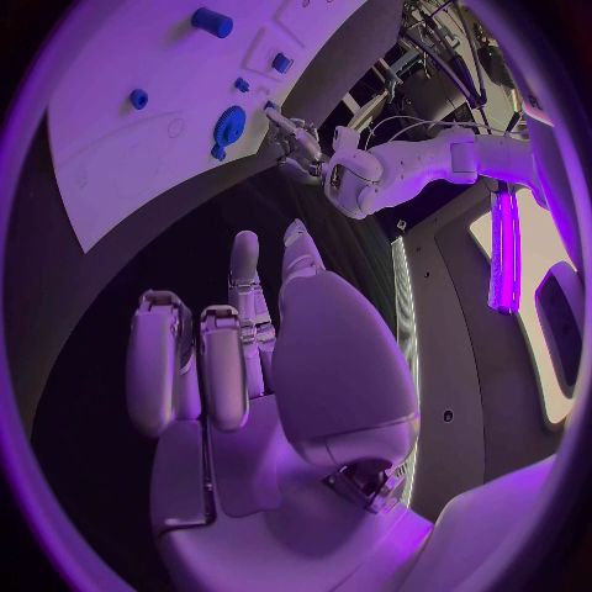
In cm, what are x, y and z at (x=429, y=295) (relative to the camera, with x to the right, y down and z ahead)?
(165.9, -0.7, 158.8)

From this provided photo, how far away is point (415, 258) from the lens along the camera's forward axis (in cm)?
212.4

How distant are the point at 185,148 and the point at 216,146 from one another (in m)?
0.06

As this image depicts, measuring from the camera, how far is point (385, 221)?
2.70 meters

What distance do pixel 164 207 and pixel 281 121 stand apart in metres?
0.24

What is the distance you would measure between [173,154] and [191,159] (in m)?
0.04

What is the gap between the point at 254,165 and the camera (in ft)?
1.42

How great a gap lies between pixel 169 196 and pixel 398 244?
323.4 cm

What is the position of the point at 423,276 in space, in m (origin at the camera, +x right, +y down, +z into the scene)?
(1.769, -0.207, 1.807)

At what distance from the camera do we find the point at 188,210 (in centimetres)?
30.2

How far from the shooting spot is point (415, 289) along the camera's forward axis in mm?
1844

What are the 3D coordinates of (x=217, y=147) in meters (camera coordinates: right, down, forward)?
(-0.125, -0.201, 0.221)

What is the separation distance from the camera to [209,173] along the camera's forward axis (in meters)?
0.28

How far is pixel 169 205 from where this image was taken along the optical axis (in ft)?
0.77

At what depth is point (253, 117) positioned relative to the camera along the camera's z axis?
24.1 centimetres

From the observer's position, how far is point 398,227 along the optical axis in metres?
2.65
